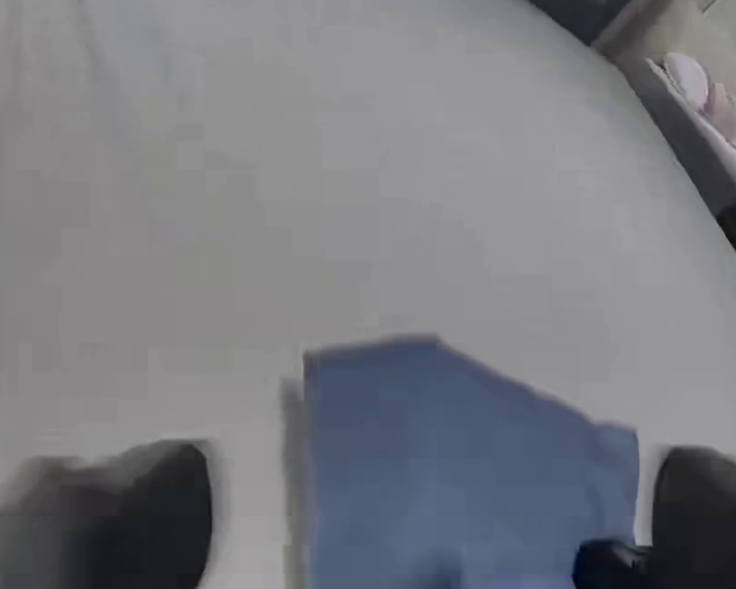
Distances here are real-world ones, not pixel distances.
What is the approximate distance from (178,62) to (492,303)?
0.808ft

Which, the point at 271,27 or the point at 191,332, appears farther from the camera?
the point at 271,27

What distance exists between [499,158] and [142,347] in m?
0.355

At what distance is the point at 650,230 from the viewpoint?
1.869 feet

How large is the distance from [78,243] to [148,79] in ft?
0.402

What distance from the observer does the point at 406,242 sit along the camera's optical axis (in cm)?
30.5

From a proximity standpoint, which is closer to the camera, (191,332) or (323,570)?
(323,570)

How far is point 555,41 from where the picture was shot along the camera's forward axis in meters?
0.945

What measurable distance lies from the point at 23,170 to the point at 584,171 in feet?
1.802

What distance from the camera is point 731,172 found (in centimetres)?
169.4

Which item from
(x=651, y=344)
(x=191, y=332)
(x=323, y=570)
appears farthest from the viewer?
(x=651, y=344)

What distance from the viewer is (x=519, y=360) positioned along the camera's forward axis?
0.981 feet

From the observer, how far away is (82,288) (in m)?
0.183

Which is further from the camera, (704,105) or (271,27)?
(704,105)

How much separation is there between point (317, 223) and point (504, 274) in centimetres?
14.1

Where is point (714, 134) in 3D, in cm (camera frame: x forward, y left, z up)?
(210.7, -174.5, 77.7)

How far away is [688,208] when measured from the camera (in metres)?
0.766

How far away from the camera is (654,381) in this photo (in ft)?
1.221

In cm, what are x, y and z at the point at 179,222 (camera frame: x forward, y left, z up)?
(22.5, 8.7, 3.1)

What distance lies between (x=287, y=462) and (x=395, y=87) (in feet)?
1.082

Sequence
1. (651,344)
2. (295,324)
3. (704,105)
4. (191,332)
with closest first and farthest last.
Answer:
(191,332), (295,324), (651,344), (704,105)

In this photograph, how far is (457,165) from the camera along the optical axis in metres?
0.392

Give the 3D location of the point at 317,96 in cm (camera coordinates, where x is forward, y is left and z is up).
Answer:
(34.1, 3.7, 13.6)
